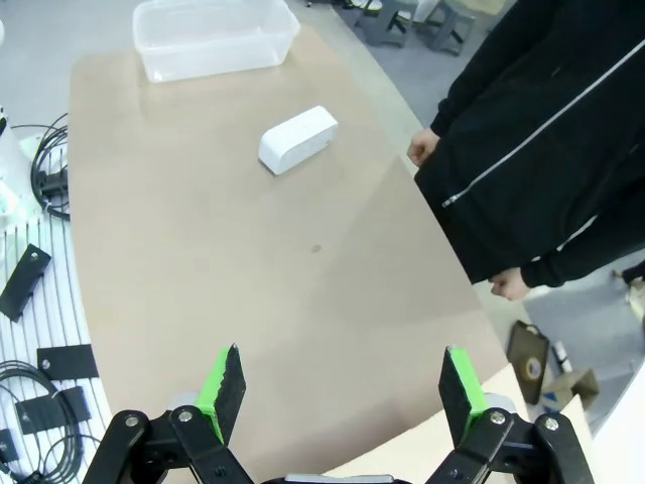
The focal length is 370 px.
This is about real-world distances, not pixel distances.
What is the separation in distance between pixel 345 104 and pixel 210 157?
30.5cm

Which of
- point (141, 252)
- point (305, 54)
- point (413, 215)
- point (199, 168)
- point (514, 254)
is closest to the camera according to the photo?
point (141, 252)

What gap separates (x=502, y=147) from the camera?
0.591 meters

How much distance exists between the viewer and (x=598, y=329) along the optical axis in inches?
71.32

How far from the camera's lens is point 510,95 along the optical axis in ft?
1.811

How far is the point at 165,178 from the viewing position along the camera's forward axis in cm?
54.5

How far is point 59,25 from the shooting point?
1.776m

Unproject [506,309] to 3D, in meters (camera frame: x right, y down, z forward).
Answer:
(0.904, 0.283, 1.621)

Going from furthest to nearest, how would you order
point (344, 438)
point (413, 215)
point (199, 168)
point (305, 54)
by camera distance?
point (305, 54) → point (413, 215) → point (199, 168) → point (344, 438)

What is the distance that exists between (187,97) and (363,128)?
349 millimetres

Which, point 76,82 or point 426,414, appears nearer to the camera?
point 426,414

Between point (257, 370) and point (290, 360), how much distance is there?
4.8 centimetres

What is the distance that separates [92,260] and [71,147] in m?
0.233

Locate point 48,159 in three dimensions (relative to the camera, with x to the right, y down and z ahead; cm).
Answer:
(-59.9, -20.1, 62.5)

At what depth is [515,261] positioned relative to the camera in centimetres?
69.2

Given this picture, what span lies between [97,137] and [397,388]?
65.1cm

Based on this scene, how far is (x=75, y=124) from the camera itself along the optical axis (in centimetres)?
54.3

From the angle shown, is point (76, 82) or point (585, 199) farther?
point (76, 82)

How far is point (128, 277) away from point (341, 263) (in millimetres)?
318

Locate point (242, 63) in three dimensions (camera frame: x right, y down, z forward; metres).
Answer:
(-0.160, -0.380, 0.659)

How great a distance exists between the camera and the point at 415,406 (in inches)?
19.36

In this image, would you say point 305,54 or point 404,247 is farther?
point 305,54

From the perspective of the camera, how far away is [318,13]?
2.325 metres
